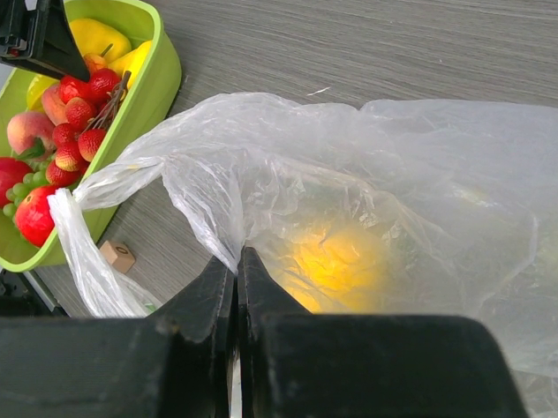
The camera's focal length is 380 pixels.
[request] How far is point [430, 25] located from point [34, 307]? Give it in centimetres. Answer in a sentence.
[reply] I'd say 55.6 cm.
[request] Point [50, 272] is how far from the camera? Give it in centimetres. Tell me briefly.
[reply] Estimated at 48.7 cm.
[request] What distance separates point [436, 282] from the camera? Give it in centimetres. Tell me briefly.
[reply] 27.2 cm from the camera.
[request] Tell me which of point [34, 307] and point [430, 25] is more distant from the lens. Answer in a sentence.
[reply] The more distant is point [34, 307].
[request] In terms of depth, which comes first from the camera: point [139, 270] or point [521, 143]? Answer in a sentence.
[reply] The nearer one is point [521, 143].
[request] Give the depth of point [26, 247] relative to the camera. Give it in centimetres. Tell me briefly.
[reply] About 46.7 cm.
